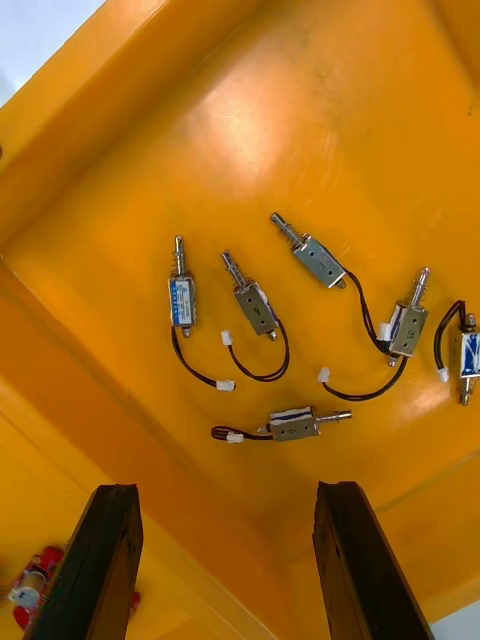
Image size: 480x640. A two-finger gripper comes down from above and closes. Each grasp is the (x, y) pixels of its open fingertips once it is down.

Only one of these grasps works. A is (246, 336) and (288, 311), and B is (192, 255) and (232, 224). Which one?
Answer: A

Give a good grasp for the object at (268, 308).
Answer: [[219, 304], [275, 274]]

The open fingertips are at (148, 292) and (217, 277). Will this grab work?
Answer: Yes

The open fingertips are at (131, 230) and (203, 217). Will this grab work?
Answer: No

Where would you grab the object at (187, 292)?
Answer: [[152, 282], [213, 277]]

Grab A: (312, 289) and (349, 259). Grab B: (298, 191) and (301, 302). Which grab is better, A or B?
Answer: A

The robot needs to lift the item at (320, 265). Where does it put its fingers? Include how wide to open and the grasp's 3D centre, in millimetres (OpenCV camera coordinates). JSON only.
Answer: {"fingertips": [[280, 267], [328, 222]], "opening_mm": 37, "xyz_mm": [42, -37, 227]}

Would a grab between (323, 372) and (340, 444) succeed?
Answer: No

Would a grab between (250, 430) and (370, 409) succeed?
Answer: Yes

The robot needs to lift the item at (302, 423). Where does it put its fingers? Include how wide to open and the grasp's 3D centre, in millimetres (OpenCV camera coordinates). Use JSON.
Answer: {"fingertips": [[305, 392], [314, 438]], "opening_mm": 35, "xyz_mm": [52, 70, 258]}

